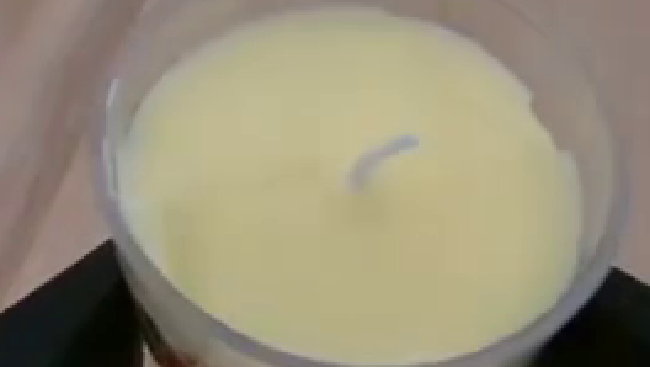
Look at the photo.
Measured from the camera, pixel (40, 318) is 8 centimeters away.
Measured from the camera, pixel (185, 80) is 8 centimeters away.
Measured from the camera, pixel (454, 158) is 8 centimeters away.
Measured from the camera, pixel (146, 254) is 7 centimeters away.
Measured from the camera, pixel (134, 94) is 8 centimeters away.
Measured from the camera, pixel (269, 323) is 7 centimeters away.
